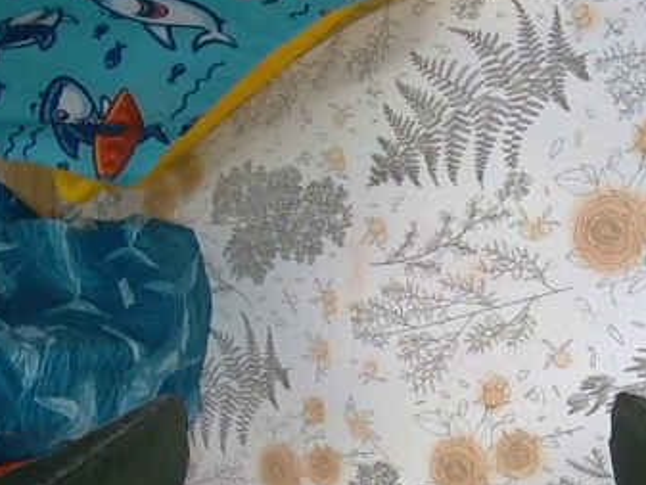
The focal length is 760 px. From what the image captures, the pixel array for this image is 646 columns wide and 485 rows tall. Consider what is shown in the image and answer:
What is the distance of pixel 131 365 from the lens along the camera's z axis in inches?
20.94

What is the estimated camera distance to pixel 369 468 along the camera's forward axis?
0.493 m

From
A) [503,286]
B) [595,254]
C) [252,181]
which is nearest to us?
[595,254]

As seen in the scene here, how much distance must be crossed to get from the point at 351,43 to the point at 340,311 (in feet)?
0.591

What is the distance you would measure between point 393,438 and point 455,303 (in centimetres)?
9.9

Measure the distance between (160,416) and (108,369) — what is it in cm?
40.8

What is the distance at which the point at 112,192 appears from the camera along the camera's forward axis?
26.13 inches

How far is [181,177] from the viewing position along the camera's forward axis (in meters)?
0.614

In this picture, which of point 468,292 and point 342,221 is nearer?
point 468,292

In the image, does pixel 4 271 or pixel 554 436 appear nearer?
pixel 554 436

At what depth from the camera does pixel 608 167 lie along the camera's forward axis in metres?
0.407

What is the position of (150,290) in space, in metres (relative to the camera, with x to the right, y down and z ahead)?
(-0.123, 0.036, 0.561)

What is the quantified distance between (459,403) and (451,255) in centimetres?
9.2

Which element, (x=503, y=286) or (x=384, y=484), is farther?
(x=384, y=484)

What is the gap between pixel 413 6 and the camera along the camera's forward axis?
1.612 feet

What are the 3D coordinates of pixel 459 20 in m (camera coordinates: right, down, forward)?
(0.085, -0.136, 0.470)

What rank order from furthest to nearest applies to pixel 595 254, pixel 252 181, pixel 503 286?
pixel 252 181, pixel 503 286, pixel 595 254

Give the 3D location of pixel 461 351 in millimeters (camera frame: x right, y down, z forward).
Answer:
(85, 67, 456)

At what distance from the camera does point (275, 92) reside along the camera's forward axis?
55.8cm

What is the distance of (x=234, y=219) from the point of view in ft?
1.893

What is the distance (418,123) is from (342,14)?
0.094 m

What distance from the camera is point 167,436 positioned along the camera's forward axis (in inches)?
5.36

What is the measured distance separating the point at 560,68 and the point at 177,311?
12.35 inches
